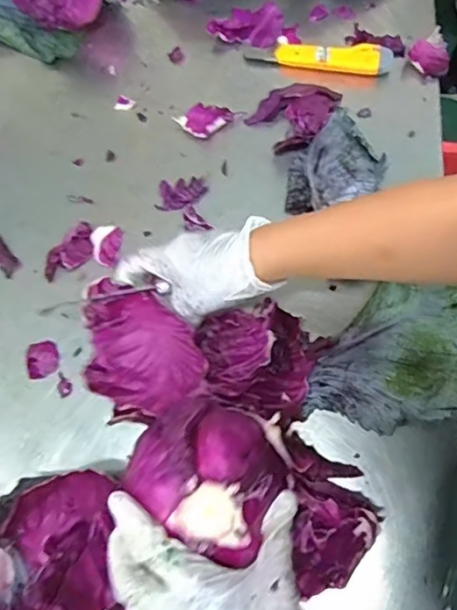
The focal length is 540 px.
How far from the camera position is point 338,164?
1.800 ft

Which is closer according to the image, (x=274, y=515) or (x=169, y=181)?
(x=274, y=515)

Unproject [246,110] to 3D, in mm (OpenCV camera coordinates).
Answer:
(21, -231, 625)

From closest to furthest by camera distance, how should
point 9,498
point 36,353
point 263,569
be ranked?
point 263,569 < point 9,498 < point 36,353

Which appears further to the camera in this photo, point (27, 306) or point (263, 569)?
point (27, 306)

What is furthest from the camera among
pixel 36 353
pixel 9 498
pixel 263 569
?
pixel 36 353

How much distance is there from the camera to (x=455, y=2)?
147.7 cm

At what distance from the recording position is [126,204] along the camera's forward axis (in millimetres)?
613

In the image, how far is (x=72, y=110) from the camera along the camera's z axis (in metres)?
0.656

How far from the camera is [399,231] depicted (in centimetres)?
36.4

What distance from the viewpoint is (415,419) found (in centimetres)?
51.4

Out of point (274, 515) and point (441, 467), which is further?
point (441, 467)

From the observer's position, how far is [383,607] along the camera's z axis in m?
0.489

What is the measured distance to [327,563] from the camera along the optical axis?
46.9 cm

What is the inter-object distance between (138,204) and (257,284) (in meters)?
0.229

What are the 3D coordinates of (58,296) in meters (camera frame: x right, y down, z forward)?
(-0.177, -0.011, 0.598)

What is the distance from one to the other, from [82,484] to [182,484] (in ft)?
0.545

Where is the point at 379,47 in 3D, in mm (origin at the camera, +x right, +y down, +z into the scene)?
(178, -305, 603)

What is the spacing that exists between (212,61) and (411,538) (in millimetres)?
574

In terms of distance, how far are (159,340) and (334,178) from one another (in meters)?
0.240

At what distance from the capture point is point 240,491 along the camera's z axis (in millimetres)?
405

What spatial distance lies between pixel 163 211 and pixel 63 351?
7.04 inches

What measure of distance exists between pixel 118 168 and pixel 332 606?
1.632ft
